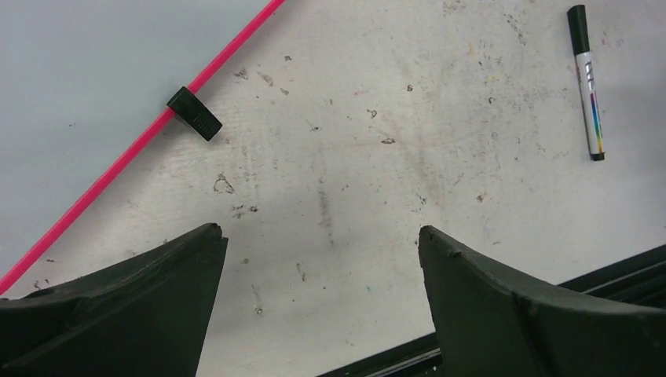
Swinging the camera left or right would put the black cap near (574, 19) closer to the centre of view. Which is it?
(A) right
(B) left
(A)
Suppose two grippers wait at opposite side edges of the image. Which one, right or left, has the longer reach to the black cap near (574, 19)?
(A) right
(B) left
(B)
